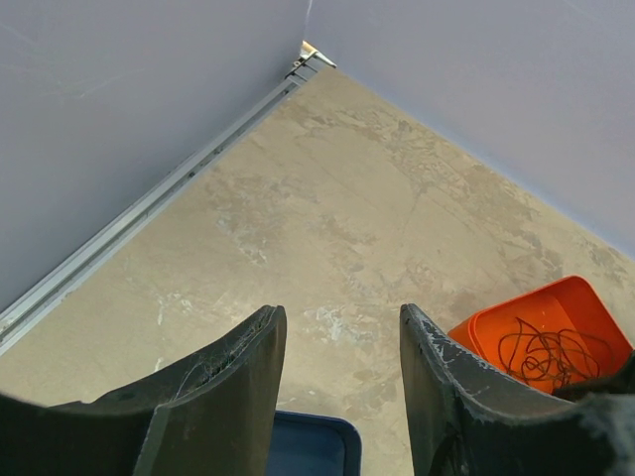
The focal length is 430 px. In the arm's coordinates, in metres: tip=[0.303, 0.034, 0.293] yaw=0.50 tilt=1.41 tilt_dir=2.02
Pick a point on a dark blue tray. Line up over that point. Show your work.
Dark blue tray: at (315, 445)
Where the gripper would land: (260, 434)
Gap right in the picture: about 0.049 m
Gap up in the picture: about -0.008 m
Picture right, in the arm's axes = (cos(yaw), sin(yaw)) = (cos(0.50), sin(0.50)) = (0.878, 0.479)
Picture up, in the arm's axes = (-sin(yaw), cos(yaw)) = (-0.479, 0.878)
Move = gap right * picture right + gap up * picture up = 0.049 * (0.878, 0.479) + (-0.008) * (-0.479, 0.878) = (0.047, 0.016) m
Target = tip + move = (0.303, 0.034) + (0.047, 0.016) = (0.350, 0.050) m
Length of the move = sqrt(0.047^2 + 0.016^2) = 0.050 m
Lined up before the move (within 0.02 m)? 0.050 >= 0.02, so no
